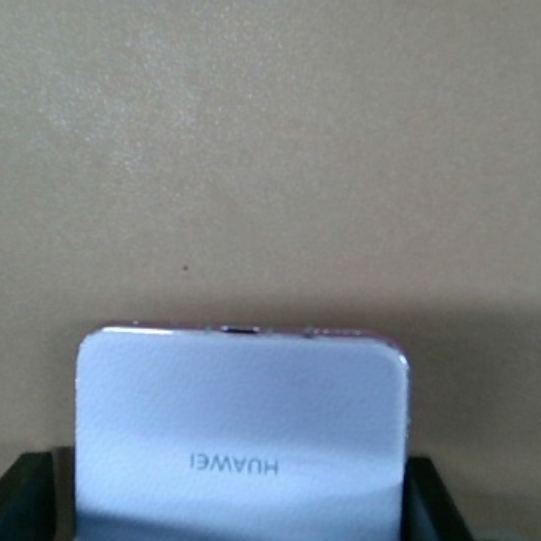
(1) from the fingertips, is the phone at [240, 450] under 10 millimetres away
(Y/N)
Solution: N
